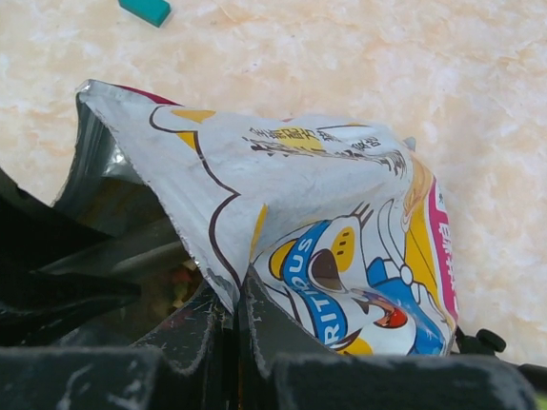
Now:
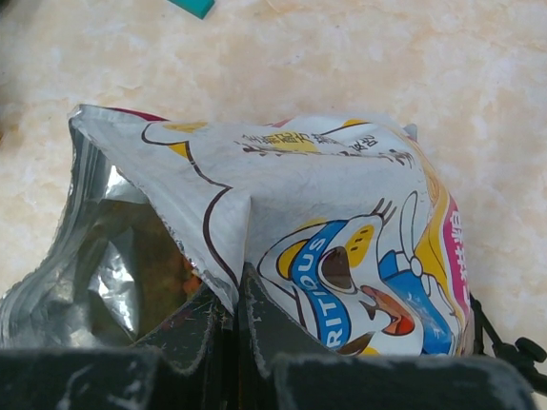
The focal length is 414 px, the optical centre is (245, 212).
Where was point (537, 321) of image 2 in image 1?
[493, 314]
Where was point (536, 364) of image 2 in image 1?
[497, 354]
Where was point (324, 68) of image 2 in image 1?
[281, 75]
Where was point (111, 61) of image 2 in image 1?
[64, 68]
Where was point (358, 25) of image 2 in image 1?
[313, 35]
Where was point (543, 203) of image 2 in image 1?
[491, 201]
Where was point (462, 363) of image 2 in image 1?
on the gripper
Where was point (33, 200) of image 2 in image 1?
out of view
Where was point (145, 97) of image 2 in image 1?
hidden
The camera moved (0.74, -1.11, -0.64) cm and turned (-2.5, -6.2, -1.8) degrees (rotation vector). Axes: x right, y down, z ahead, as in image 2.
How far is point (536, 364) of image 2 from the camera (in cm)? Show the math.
Same point in image 1: (497, 354)
Lens distortion: too large to triangulate
Depth by eye: about 37.7 cm
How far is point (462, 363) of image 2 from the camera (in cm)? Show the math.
Same point in image 1: it moves with the camera, so can't triangulate
Depth by eye: about 3.2 cm
